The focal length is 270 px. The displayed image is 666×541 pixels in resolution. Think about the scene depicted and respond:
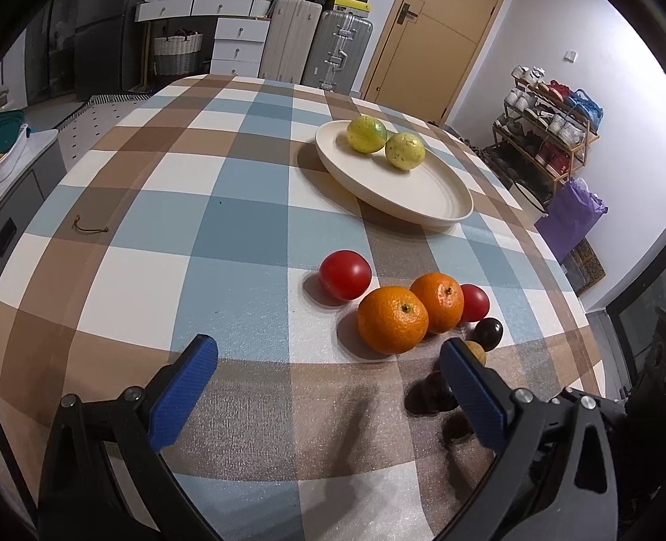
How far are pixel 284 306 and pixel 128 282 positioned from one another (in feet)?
0.35

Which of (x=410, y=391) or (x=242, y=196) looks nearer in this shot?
(x=410, y=391)

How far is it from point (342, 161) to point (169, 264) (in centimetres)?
21.9

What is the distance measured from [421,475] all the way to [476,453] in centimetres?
4.7

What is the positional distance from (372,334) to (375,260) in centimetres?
7.9

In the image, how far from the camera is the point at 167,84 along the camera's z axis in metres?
1.35

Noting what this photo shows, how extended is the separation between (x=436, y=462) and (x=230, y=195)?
251 millimetres

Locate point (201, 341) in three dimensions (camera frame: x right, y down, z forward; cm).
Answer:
(-5.6, 3.1, 10.2)

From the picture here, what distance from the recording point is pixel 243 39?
4.052 feet

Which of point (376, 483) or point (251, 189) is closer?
point (376, 483)

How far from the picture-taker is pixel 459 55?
1791 mm

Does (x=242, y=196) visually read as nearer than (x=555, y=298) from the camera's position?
Yes

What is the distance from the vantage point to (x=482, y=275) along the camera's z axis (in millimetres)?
246

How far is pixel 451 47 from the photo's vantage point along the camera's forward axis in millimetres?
1720

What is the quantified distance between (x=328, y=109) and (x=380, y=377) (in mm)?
448

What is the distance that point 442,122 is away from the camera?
2440 millimetres

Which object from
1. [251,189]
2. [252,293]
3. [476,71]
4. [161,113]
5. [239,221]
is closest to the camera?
[252,293]

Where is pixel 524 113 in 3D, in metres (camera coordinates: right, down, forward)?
(1.253, -0.999, 1.174)

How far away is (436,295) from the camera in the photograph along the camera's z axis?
16.5 centimetres

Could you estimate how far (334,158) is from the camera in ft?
0.95

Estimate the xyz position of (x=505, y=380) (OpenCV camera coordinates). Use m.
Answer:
(0.142, 0.092, 0.173)

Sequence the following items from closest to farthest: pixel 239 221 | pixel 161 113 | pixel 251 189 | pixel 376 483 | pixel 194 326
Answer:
1. pixel 376 483
2. pixel 194 326
3. pixel 239 221
4. pixel 251 189
5. pixel 161 113

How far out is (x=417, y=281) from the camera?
0.18 meters
